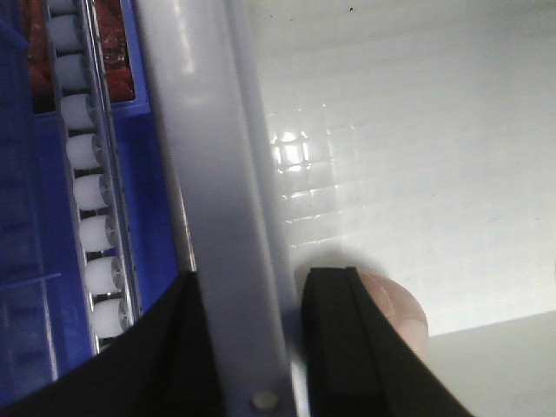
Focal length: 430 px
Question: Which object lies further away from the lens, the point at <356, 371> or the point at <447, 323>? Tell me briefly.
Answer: It's the point at <447, 323>.

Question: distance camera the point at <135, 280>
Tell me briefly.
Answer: Around 14.7in.

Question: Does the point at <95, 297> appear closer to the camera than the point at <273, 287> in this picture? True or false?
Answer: false

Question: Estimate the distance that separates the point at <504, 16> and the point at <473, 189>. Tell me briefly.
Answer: About 4.7in.

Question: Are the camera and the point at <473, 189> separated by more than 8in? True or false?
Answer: true

